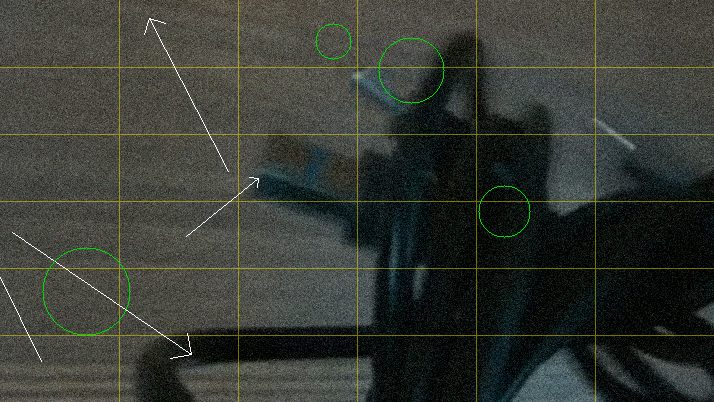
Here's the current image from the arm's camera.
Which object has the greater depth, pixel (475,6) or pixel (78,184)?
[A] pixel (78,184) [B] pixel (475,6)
[B]
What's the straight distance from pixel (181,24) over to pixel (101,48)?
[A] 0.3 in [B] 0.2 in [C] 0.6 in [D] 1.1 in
[D]
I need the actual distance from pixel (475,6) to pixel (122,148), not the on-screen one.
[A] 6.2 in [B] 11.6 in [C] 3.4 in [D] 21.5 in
[A]
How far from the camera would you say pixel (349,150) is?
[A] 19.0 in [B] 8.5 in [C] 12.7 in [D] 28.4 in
[C]
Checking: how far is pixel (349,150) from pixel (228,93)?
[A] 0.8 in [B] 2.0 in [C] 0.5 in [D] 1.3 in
[B]
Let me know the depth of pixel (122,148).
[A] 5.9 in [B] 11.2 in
[B]
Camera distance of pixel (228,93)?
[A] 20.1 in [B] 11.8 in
[B]
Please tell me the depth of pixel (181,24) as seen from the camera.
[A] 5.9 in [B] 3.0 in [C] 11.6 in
[C]
